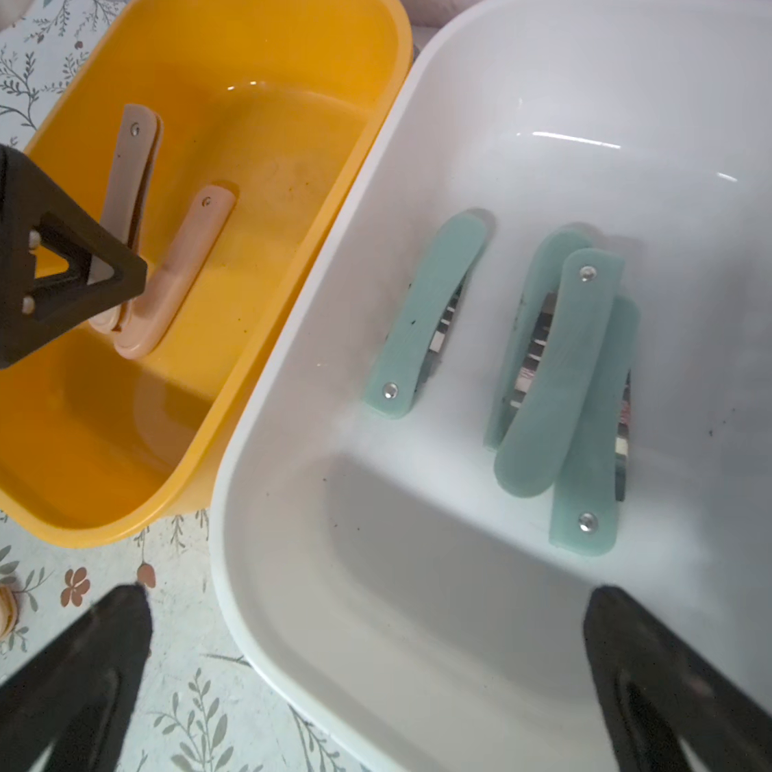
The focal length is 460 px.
To find the mint knives located at <555, 370> in a copy of this photo rotated 180 degrees, should you look on the left or right? Answer in JSON. Answer: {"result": "left"}
Would the test x > width / 2 evaluate to true for the white bin located at <640, 56>? Answer in JSON. Answer: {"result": "yes"}
